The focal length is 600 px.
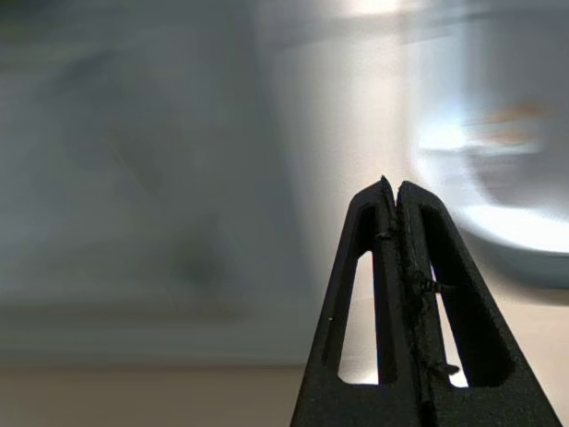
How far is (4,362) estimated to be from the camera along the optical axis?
503 mm

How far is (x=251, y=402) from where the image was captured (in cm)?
44.2

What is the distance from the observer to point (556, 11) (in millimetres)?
599

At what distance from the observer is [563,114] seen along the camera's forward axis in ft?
1.755

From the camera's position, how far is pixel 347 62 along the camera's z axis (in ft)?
2.037

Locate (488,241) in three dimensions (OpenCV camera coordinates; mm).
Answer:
(160, 22, 457)

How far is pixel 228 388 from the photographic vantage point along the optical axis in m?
0.451

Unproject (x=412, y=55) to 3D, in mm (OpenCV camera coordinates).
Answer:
(132, -161, 611)

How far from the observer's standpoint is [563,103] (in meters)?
0.542

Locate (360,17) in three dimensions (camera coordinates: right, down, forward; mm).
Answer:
(83, -211, 653)

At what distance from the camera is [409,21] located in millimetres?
640

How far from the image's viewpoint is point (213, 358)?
465 mm

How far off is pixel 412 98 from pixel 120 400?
37.3 centimetres
